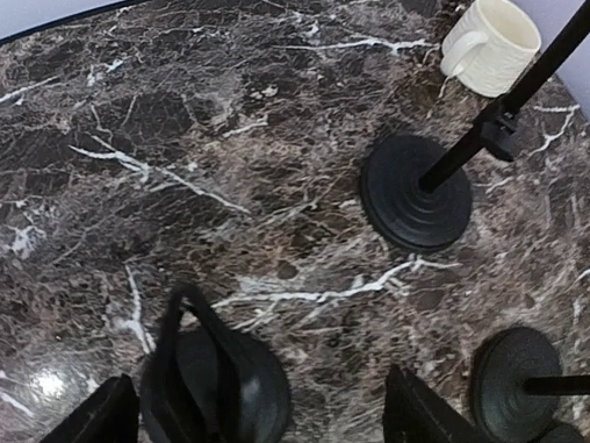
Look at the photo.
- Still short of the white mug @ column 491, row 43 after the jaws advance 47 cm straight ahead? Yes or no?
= no
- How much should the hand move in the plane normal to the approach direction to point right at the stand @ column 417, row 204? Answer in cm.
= 13.9 right, 5.8 down
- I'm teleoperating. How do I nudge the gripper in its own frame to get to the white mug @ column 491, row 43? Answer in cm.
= 25.0 right, 8.1 up, 32.1 forward
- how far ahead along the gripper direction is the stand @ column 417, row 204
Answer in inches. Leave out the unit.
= 8.9
